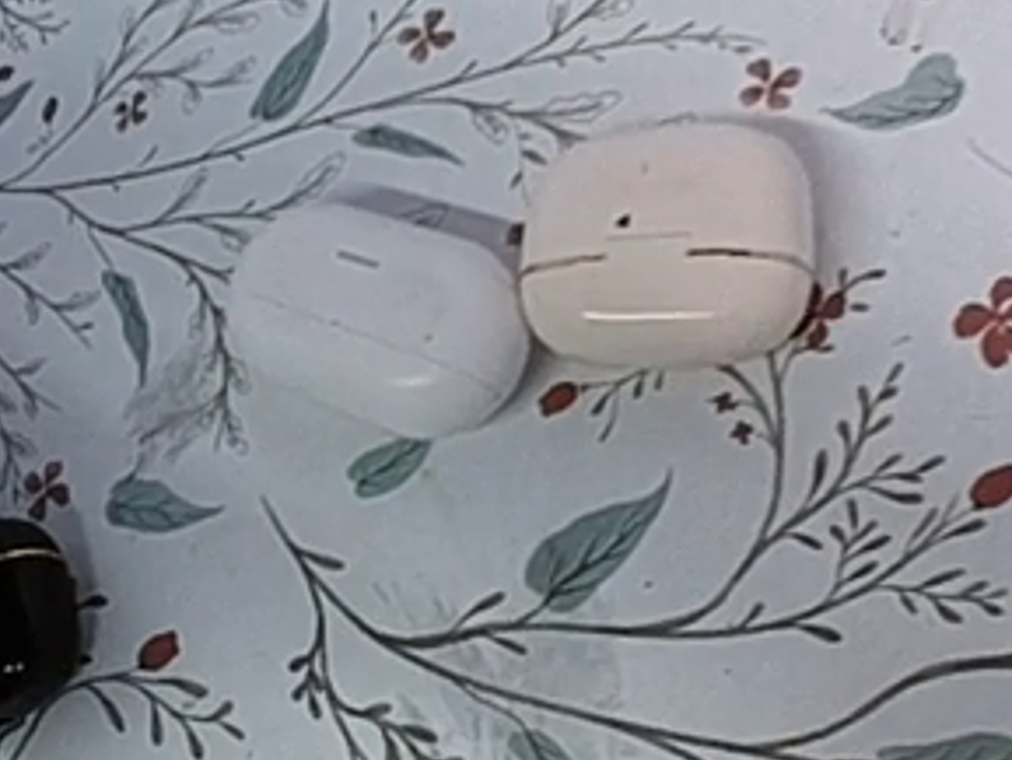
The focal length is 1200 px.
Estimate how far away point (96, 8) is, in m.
0.337
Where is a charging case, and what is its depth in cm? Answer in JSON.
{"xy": [386, 316], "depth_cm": 21.9}
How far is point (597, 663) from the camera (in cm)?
20.2
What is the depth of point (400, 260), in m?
0.224
